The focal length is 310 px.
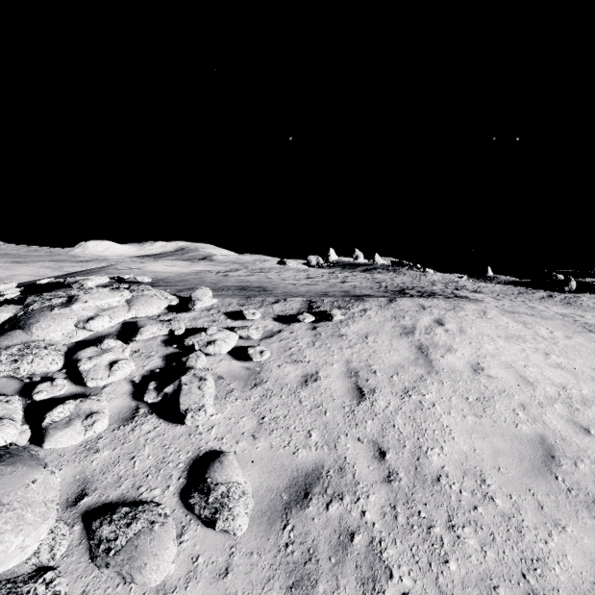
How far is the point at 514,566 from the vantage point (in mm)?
3433

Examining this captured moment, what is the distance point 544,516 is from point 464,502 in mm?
1007

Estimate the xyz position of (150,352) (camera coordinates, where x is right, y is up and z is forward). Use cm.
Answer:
(-330, -124, 690)

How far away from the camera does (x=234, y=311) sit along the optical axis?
30.2 ft

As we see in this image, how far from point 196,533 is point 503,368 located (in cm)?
735

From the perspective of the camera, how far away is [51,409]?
15.9 feet

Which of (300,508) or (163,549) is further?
(300,508)

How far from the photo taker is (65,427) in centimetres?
453

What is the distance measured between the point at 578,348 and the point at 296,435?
10.6 m

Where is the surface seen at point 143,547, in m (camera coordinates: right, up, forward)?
(-1.64, -2.67, 3.28)

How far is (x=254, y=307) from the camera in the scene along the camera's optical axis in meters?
9.65

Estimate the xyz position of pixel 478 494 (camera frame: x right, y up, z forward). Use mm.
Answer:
(2482, -2715, 4230)

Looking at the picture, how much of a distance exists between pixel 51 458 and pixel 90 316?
3.86 meters

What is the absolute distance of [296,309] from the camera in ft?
31.9

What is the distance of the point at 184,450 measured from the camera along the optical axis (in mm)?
4586

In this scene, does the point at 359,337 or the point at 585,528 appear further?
the point at 359,337

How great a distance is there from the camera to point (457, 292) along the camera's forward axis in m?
21.3

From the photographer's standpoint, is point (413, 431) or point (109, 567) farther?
point (413, 431)

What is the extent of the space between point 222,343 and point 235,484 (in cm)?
331

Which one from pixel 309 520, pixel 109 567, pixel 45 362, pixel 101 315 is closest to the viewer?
pixel 109 567

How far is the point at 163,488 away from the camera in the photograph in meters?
4.02

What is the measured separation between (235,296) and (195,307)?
2.50m

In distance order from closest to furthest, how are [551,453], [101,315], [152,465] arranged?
[152,465]
[551,453]
[101,315]
